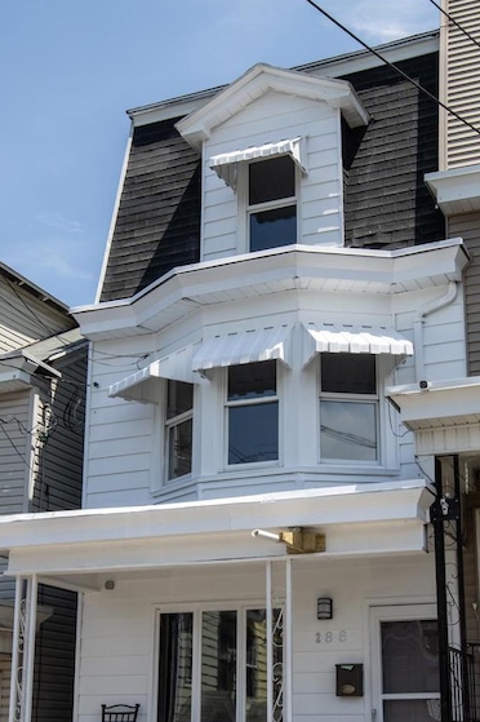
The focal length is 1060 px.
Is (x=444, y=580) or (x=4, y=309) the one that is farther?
(x=4, y=309)

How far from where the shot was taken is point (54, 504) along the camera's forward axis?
15.6m

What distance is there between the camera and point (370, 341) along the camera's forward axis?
11.6 metres

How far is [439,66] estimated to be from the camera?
43.6 ft

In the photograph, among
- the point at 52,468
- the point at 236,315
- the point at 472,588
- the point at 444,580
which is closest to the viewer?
the point at 444,580

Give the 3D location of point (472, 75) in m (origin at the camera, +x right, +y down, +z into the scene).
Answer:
(2.78, -3.40, 12.81)

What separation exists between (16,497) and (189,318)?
4136mm

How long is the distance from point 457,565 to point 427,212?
474cm

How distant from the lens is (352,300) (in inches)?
481

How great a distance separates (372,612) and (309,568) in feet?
2.73

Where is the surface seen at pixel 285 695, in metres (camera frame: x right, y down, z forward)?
(0.43, 3.17, 9.82)

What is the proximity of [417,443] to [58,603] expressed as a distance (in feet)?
25.0

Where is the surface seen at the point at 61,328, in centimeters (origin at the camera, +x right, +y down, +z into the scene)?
(-314, -56, 1869)

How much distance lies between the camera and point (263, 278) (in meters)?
12.3

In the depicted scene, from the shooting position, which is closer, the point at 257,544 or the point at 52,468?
the point at 257,544

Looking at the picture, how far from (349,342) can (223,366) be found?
1550 millimetres

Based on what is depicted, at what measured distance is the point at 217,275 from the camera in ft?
41.0

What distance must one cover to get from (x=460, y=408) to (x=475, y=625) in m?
2.66

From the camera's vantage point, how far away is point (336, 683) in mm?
10720

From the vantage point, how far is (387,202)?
12757mm

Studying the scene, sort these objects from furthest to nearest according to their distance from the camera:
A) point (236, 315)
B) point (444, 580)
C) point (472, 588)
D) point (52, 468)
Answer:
point (52, 468) > point (236, 315) > point (472, 588) > point (444, 580)

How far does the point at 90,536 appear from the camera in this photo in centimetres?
1082

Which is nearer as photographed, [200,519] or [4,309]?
[200,519]
